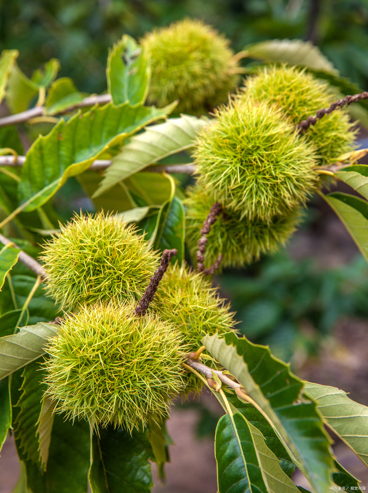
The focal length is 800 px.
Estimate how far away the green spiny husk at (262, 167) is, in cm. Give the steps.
Edge pixels: (253, 101), (253, 220)
Actual span ≈ 5.9 cm
Span in pixels = 220 - 101 = 119 px
Depth = focal length × actual span / span in pixels = 800 × 5.9 / 119 = 39.7 cm
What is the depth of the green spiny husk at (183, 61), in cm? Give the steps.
Edge pixels: (150, 66), (236, 66)
Actual span ≈ 5.2 cm
Span in pixels = 236 - 150 = 86 px
Depth = focal length × actual span / span in pixels = 800 × 5.2 / 86 = 48.4 cm
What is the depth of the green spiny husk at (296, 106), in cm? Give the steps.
Edge pixels: (263, 69), (352, 150)
Actual span ≈ 6.3 cm
Span in pixels = √((352 - 263)² + (150 - 69)²) = 120 px
Depth = focal length × actual span / span in pixels = 800 × 6.3 / 120 = 42.0 cm
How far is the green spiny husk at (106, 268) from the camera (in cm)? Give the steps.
Edge pixels: (39, 257), (159, 257)
Actual span ≈ 5.6 cm
Span in pixels = 159 - 39 = 120 px
Depth = focal length × actual span / span in pixels = 800 × 5.6 / 120 = 37.3 cm
